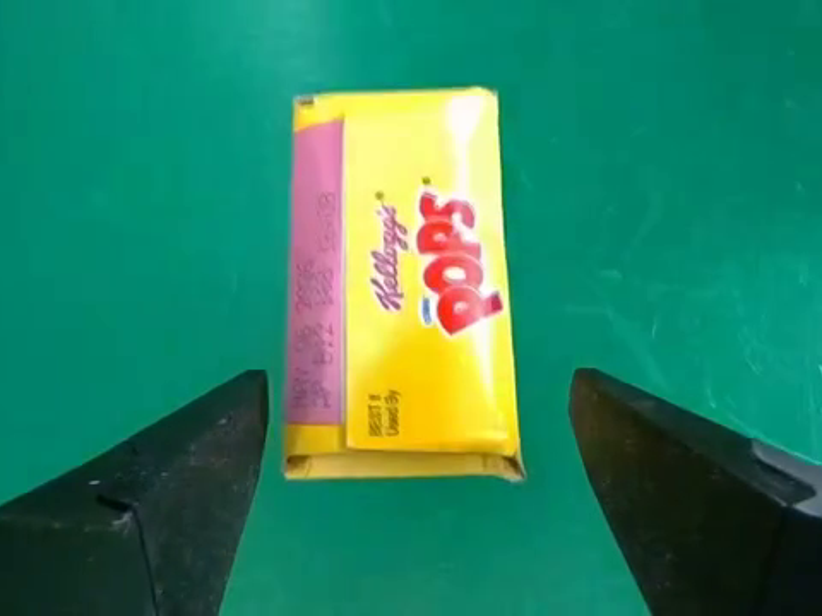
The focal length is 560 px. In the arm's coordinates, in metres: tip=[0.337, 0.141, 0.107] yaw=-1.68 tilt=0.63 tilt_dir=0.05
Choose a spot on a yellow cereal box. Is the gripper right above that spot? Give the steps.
Yellow cereal box: pixel (401, 385)
Going straight down, the gripper lands at: (432, 399)
Gap right in the picture ≈ -0.005 m
Gap up in the picture ≈ 0.000 m
Picture right, in the arm's axes = (cos(yaw), sin(yaw)) = (cos(-1.68), sin(-1.68)) = (-0.109, -0.994)
Picture up, in the arm's axes = (-sin(yaw), cos(yaw)) = (0.994, -0.109)
Move = gap right × picture right + gap up × picture up = -0.005 × (-0.109, -0.994) + 0.000 × (0.994, -0.109) = (0.001, 0.005) m
New position = tip + move = (0.337, 0.141) + (0.001, 0.005) = (0.338, 0.146) m
Distance to move = √(0.001² + 0.005²) = 0.005 m
Lined up (within 0.02 m)? 0.005 < 0.02, so yes
